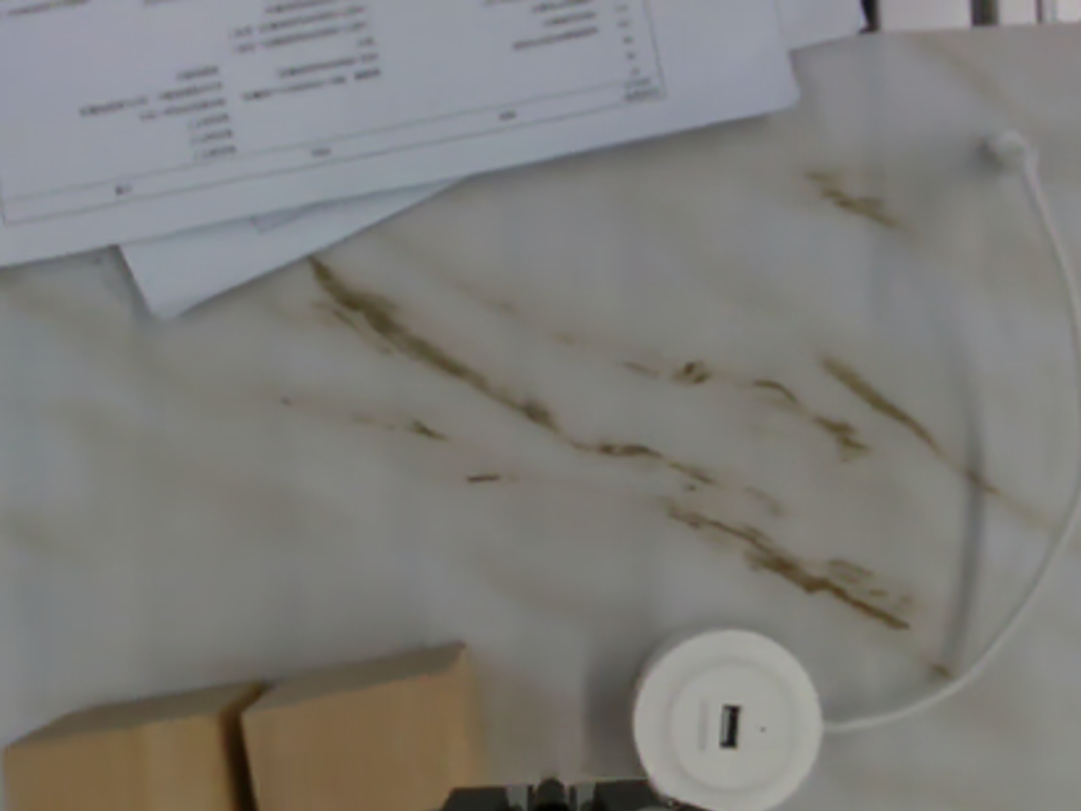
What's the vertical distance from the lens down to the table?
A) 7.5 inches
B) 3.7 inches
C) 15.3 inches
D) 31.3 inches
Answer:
C)
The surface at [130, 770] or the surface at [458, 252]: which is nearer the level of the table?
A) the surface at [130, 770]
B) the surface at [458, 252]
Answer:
B)
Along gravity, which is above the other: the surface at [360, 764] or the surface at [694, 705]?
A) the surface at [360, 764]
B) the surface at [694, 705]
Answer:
A)
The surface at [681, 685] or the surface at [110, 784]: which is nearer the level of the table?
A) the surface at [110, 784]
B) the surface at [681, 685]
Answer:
B)
